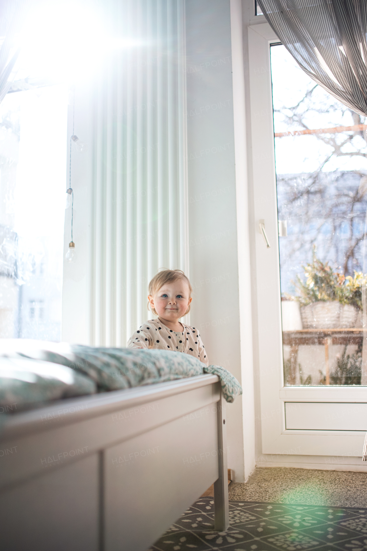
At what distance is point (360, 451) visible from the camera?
1.84 m

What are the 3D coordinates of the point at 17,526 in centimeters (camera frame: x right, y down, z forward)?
(-18, 27, 47)

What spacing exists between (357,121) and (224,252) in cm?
89

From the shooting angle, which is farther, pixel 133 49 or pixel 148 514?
pixel 133 49

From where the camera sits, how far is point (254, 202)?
2.10 metres

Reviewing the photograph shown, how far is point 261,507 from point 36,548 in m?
1.12

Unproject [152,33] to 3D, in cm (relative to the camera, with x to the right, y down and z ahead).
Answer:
(-14, -111, 201)

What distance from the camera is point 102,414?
605mm

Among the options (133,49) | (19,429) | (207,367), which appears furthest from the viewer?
(133,49)

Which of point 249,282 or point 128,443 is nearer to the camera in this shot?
point 128,443

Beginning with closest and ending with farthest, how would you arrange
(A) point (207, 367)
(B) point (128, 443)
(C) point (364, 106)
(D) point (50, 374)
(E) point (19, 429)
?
(E) point (19, 429) → (D) point (50, 374) → (B) point (128, 443) → (A) point (207, 367) → (C) point (364, 106)

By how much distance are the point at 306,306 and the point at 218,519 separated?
104cm

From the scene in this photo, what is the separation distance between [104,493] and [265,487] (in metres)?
1.19

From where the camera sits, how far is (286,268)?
205 centimetres

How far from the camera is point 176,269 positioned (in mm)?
1842

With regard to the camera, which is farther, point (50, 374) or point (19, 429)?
point (50, 374)

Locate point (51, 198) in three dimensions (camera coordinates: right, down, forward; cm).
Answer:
(-68, -39, 225)

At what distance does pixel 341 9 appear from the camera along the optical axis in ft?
5.72

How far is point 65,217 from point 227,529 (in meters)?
1.46

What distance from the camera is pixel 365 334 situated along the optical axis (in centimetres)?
192

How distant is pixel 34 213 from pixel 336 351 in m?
1.61

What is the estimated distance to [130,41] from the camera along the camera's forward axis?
204 cm

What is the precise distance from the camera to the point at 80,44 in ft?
6.95
